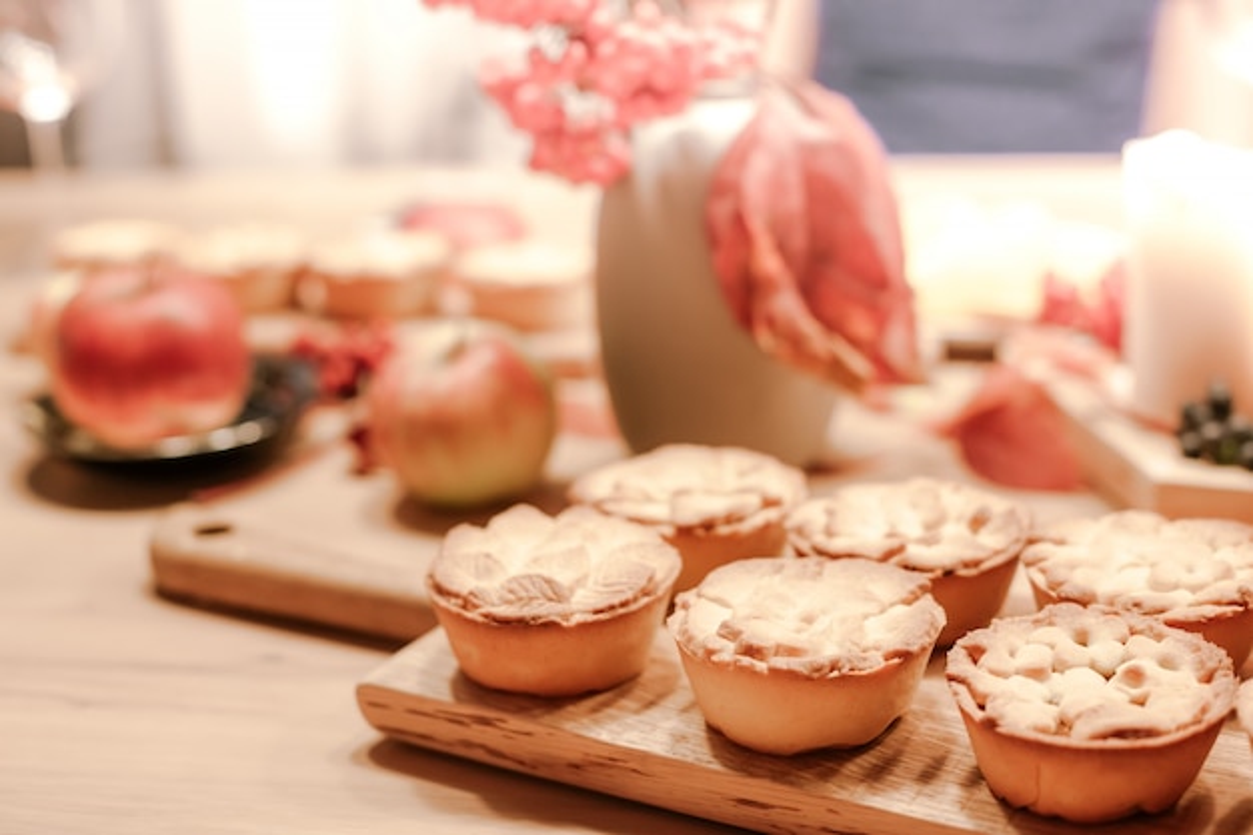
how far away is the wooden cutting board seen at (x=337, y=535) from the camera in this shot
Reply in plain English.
Depth: 823 mm.
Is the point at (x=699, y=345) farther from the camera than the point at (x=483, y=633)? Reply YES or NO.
YES
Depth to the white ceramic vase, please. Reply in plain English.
It's roughly 836 mm from the lens.
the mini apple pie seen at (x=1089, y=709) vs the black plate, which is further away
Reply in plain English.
The black plate, I'd say.
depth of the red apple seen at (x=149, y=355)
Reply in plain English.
Somewhere near 887 mm.
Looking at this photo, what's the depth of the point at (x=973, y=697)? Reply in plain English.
About 625 mm from the camera.
